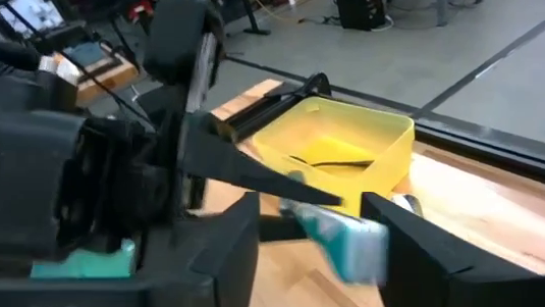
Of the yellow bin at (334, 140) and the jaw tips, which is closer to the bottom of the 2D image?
The jaw tips
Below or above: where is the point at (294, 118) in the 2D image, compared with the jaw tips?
Above
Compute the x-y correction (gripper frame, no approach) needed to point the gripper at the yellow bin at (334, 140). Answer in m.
Right by 0.063 metres, down by 0.106 metres
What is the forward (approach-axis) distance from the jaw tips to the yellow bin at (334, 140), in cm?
39.2 centimetres
